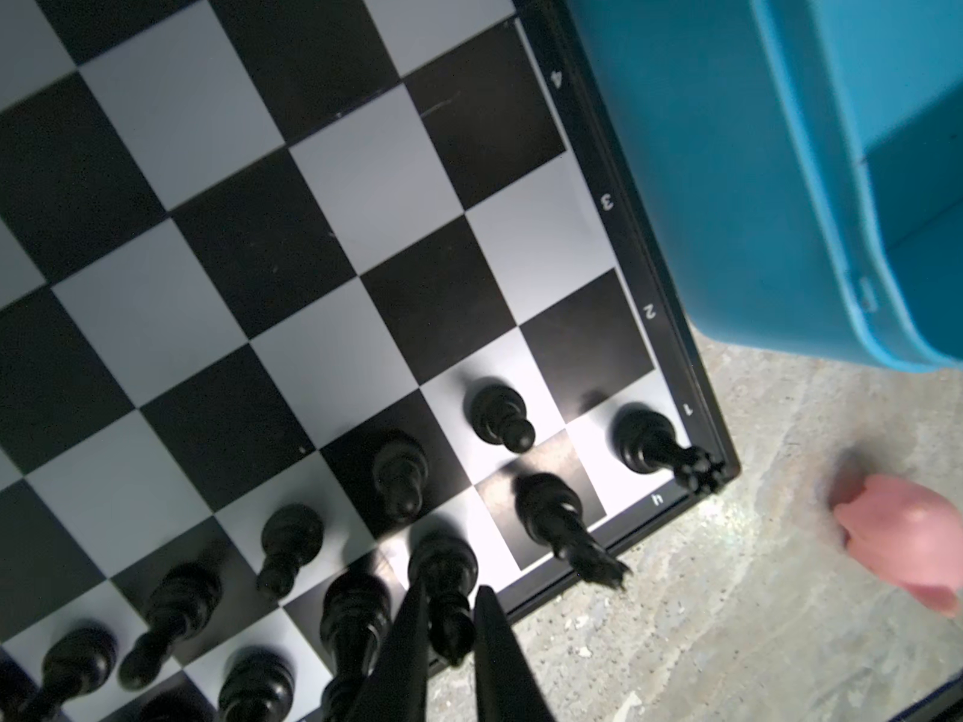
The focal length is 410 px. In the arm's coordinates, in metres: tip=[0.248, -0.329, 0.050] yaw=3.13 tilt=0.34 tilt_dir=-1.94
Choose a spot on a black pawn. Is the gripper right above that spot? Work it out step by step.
Black pawn: at (182, 603)
Going straight down, the gripper lands at: (445, 606)
Gap right in the picture ≈ -0.066 m
Gap up in the picture ≈ -0.005 m
Picture right, in the arm's axes = (cos(yaw), sin(yaw)) = (cos(3.13), sin(3.13)) = (-1.000, 0.012)
Picture up, in the arm's axes = (-sin(yaw), cos(yaw)) = (-0.012, -1.000)
Move = gap right × picture right + gap up × picture up = -0.066 × (-1.000, 0.012) + (-0.005) × (-0.012, -1.000) = (0.066, 0.004) m
Target = tip + move = (0.248, -0.329) + (0.066, 0.004) = (0.314, -0.325) m
Length of the move = √(0.066² + 0.004²) = 0.066 m
Lined up (within 0.02 m)? 0.066 ≥ 0.02, so no
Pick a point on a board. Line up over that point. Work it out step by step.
Board: at (242, 221)
Going straight down, the gripper lands at: (445, 606)
Gap right in the picture ≈ -0.046 m
Gap up in the picture ≈ 0.083 m
Picture right, in the arm's axes = (cos(yaw), sin(yaw)) = (cos(3.13), sin(3.13)) = (-1.000, 0.012)
Picture up, in the arm's axes = (-sin(yaw), cos(yaw)) = (-0.012, -1.000)
Move = gap right × picture right + gap up × picture up = -0.046 × (-1.000, 0.012) + 0.083 × (-0.012, -1.000) = (0.045, -0.084) m
Target = tip + move = (0.248, -0.329) + (0.045, -0.084) = (0.293, -0.413) m
Length of the move = √(0.045² + (-0.084)²) = 0.095 m
Lined up before the move (within 0.02 m)? 0.095 ≥ 0.02, so no
